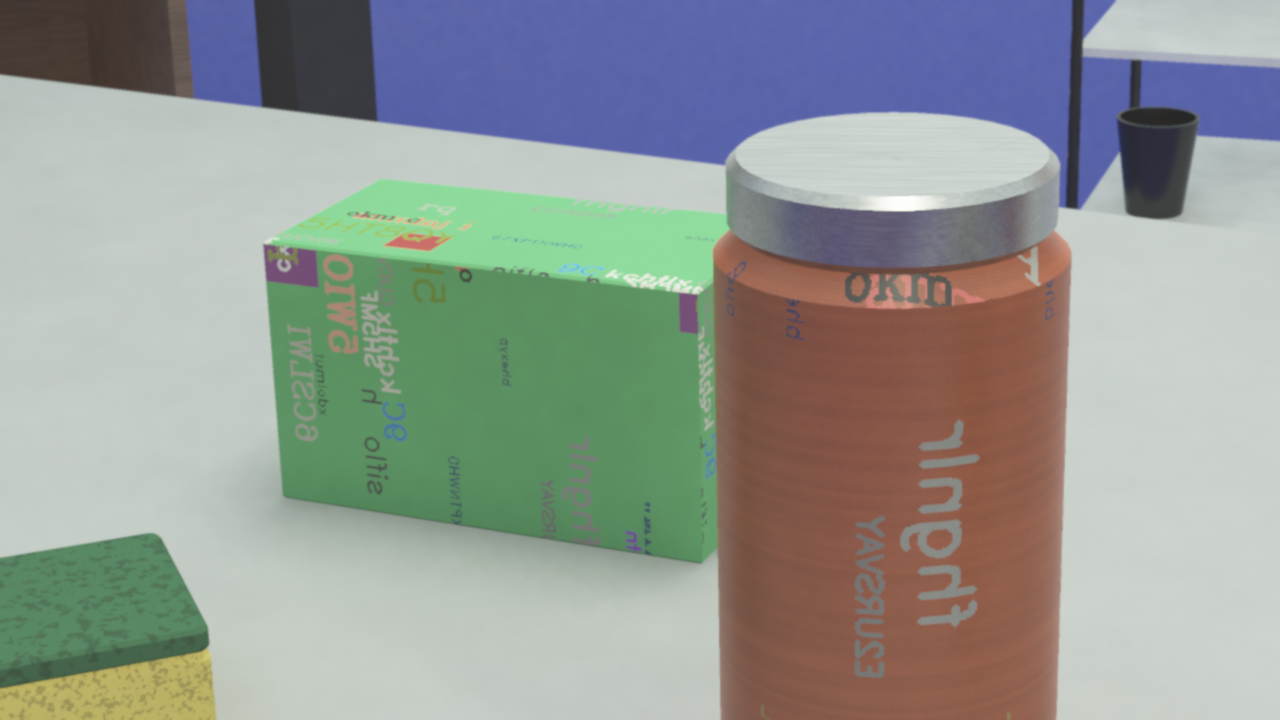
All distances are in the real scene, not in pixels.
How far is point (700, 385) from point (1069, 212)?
13.64 inches

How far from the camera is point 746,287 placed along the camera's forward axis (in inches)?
19.62

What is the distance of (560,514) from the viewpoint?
70.8 cm

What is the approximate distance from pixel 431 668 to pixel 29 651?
0.340 ft

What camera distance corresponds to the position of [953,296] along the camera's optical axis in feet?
1.592

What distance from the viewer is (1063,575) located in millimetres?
684

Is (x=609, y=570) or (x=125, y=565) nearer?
(x=125, y=565)

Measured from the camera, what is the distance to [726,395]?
1.688ft

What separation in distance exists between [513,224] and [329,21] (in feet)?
5.118

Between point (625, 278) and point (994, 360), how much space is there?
20.2cm

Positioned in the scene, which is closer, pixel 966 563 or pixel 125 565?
pixel 966 563

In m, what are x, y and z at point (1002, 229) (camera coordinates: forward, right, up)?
(0.487, 0.067, 0.024)

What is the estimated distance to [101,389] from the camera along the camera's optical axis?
32.79 inches

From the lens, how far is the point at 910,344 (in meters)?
0.486

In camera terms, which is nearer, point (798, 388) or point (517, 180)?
point (798, 388)

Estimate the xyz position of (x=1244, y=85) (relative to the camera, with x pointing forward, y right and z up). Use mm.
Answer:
(4056, 936, 425)

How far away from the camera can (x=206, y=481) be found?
0.759 meters
